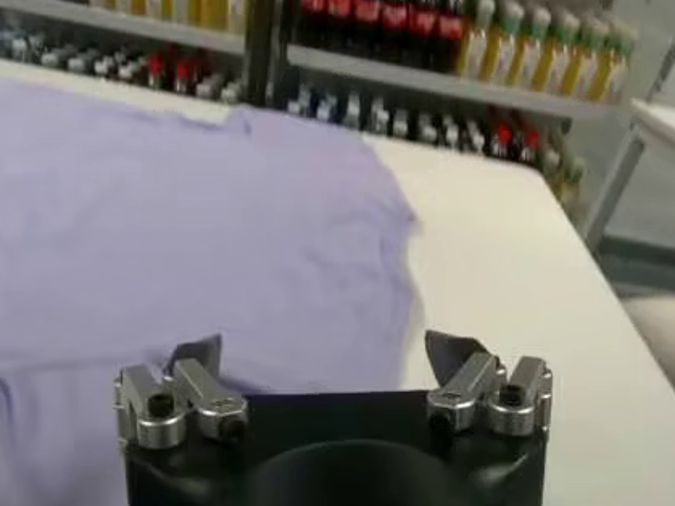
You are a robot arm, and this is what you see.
Determine the distance from the spot at (x=643, y=97) to the spot at (x=82, y=68).
[A] 4.9 feet [B] 2.9 feet
Answer: [A] 4.9 feet
Where along the depth axis is the spot at (x=237, y=356), counting from the camera?
[A] 1.7 feet [B] 1.0 feet
Answer: [B] 1.0 feet
Camera distance of the spot at (x=437, y=142)?
[A] 1.8 feet [B] 5.0 feet [C] 3.0 feet [D] 8.2 feet
Answer: [B] 5.0 feet
